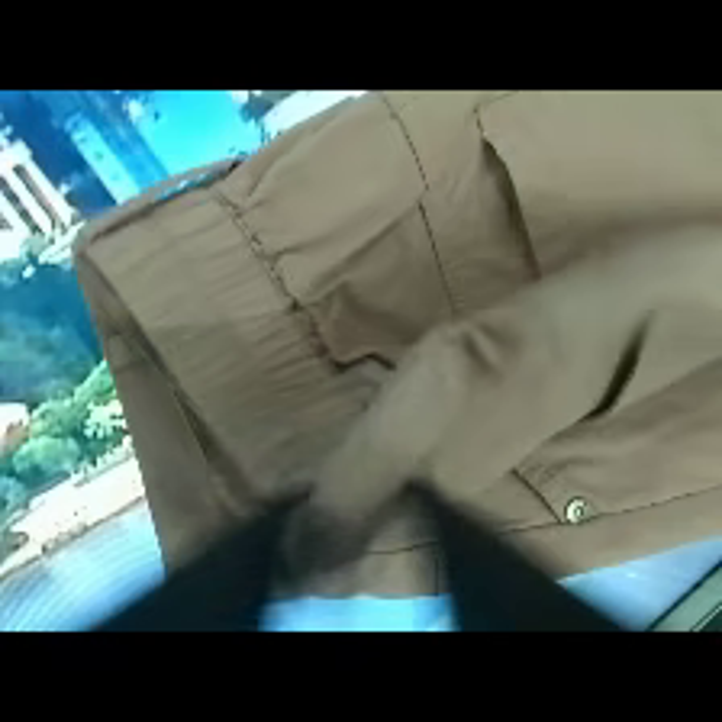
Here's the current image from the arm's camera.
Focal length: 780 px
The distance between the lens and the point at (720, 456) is 9.0 inches.
